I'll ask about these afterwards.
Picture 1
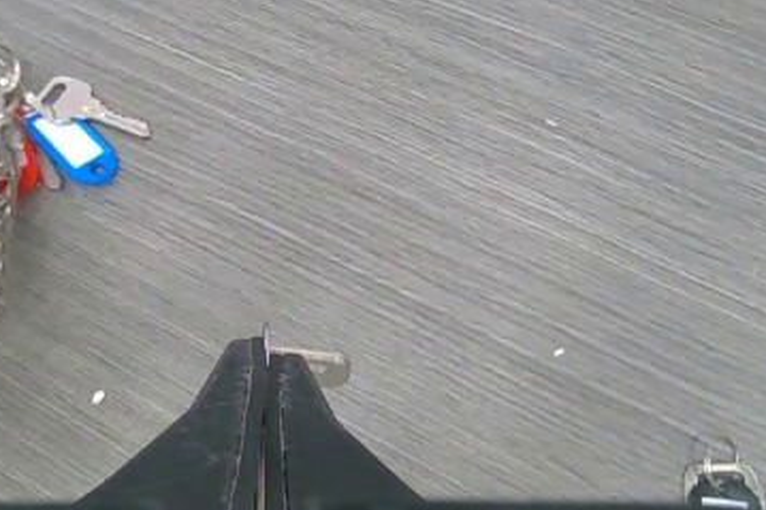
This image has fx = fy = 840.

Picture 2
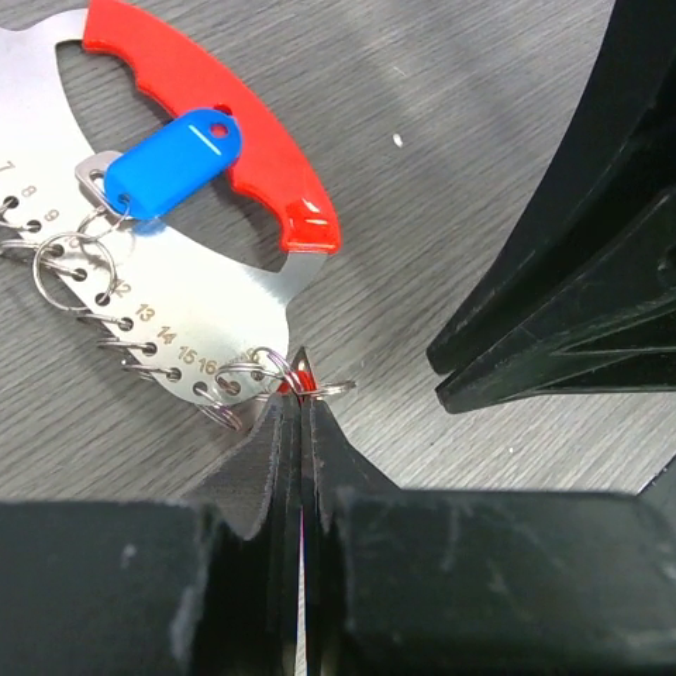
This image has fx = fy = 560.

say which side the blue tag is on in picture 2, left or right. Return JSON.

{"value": "left"}

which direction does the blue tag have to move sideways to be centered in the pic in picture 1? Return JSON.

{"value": "right"}

